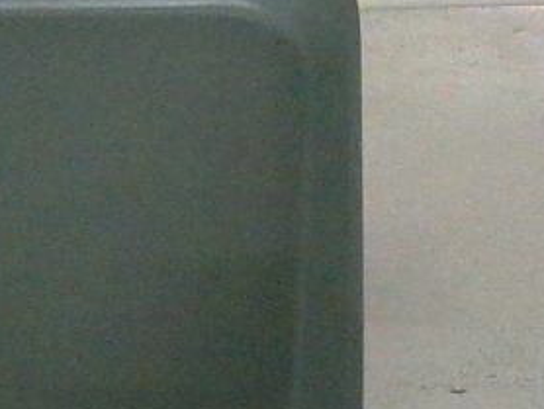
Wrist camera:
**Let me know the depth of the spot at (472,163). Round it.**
27 cm.

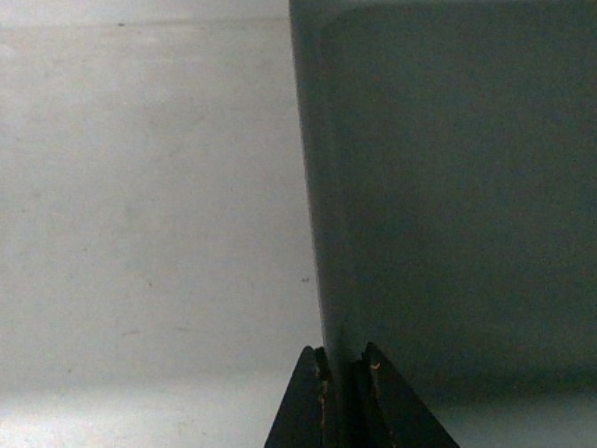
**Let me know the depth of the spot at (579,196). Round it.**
14 cm.

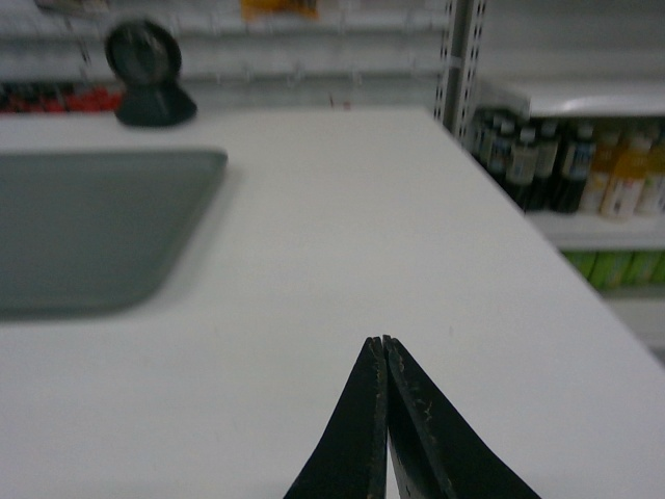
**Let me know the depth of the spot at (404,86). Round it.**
111 cm.

